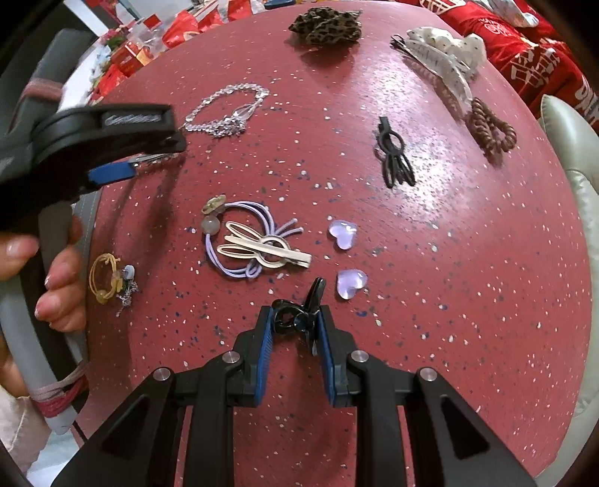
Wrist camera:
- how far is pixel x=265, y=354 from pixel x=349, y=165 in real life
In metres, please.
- Close to 0.125 metres.
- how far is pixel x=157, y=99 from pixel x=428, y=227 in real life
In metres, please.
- Close to 0.342 metres.
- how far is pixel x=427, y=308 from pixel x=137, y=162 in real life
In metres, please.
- Close to 0.278 metres.
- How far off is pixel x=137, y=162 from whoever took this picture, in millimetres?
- Depth: 182 millimetres.
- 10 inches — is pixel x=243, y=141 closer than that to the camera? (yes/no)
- Yes
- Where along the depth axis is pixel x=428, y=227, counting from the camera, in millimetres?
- It's roughly 125 millimetres from the lens.
